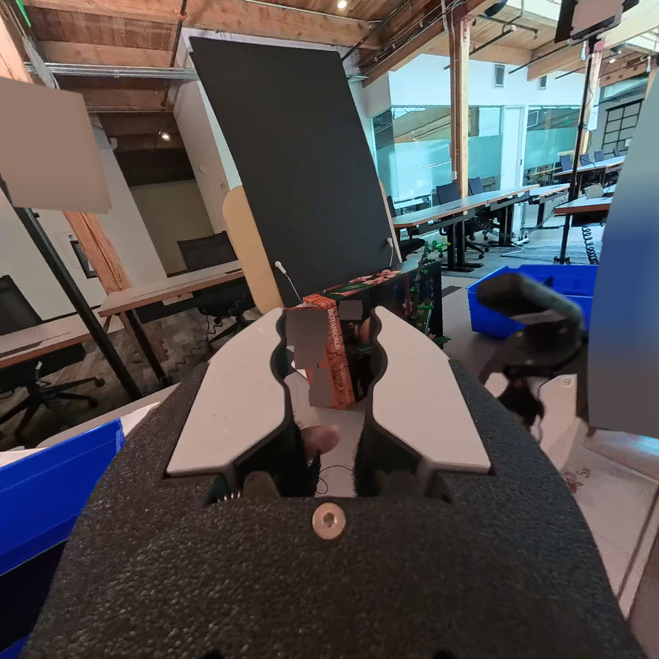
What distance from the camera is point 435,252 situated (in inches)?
154.56

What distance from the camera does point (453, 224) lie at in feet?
10.650

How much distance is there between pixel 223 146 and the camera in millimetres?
4012

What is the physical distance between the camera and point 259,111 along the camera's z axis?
471 millimetres

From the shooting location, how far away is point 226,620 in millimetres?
39

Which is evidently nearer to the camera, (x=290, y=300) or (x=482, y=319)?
(x=290, y=300)

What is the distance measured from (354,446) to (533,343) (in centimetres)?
25.6

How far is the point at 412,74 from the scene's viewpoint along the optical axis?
15.545 ft

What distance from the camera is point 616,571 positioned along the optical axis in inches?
8.85

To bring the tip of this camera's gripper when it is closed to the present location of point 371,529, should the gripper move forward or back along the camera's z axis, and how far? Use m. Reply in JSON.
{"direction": "back", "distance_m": 0.096}

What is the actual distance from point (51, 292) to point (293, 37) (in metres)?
5.570

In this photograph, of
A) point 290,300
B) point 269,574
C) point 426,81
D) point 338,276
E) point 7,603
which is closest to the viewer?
point 269,574

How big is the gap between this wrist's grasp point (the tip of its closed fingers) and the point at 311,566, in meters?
0.110

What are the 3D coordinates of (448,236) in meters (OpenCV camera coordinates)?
(1.448, -1.134, 3.376)

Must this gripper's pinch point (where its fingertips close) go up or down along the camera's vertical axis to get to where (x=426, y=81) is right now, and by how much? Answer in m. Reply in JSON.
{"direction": "up", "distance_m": 4.359}

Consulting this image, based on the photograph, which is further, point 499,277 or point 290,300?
point 290,300

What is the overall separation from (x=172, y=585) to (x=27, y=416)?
2.825 metres

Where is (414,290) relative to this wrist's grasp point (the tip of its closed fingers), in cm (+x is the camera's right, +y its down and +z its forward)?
(12.9, -5.1, 27.6)

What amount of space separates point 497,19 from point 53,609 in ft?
21.832

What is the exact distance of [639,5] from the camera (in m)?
3.927

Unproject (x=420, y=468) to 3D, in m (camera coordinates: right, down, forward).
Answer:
(0.021, 0.032, 0.064)

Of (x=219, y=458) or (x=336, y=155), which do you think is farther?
(x=336, y=155)

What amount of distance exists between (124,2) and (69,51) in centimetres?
132.2

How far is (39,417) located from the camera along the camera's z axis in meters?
2.049

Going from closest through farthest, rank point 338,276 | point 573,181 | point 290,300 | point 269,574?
point 269,574
point 290,300
point 338,276
point 573,181

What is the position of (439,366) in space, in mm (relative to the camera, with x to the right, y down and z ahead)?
(36, 12, 90)

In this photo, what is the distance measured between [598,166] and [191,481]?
19.912 ft
